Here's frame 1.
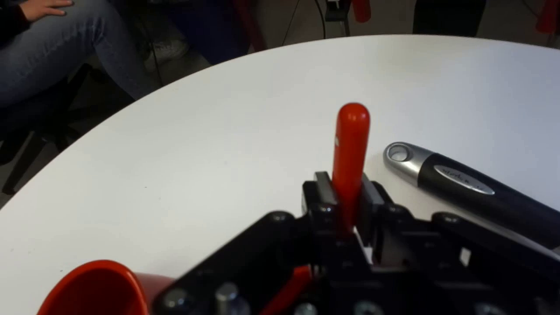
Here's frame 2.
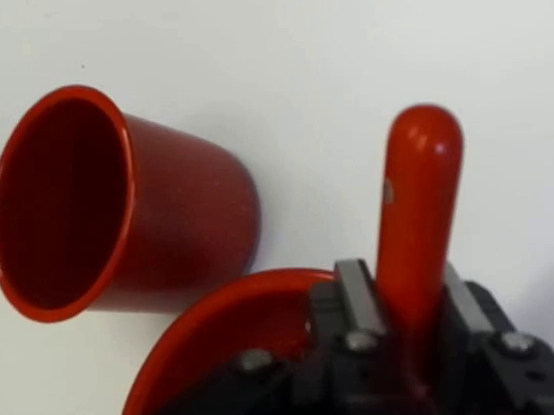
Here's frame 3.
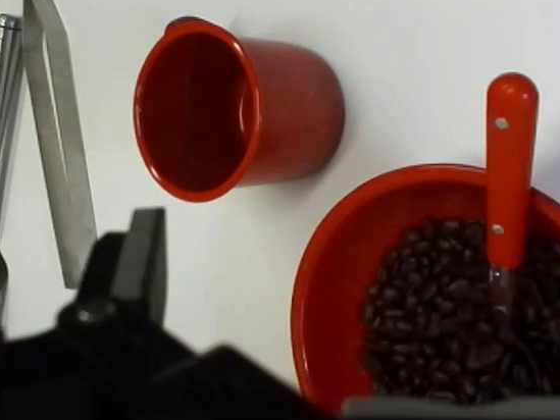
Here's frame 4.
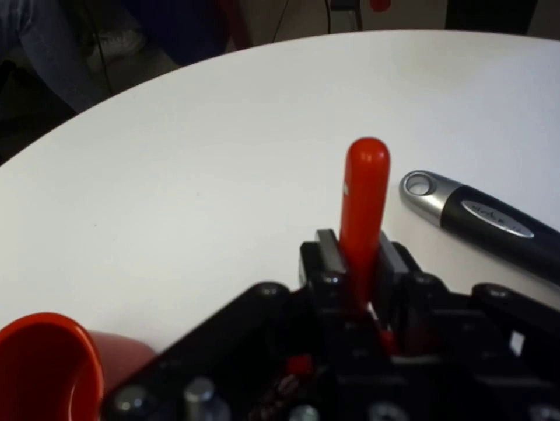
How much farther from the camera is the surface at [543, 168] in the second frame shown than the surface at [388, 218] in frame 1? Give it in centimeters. 12.5 centimetres
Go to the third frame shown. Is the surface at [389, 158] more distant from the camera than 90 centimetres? nope
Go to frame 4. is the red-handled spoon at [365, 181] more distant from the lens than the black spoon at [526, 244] nope
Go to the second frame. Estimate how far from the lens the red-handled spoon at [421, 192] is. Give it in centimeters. approximately 13.8 centimetres
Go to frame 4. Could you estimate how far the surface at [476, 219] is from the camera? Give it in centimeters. approximately 24.1 centimetres
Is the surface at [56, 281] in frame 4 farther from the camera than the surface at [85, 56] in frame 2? nope
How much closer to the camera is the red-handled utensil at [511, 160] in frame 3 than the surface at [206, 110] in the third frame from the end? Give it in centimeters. 5.2 centimetres
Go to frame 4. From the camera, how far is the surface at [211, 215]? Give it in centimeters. approximately 31.7 centimetres
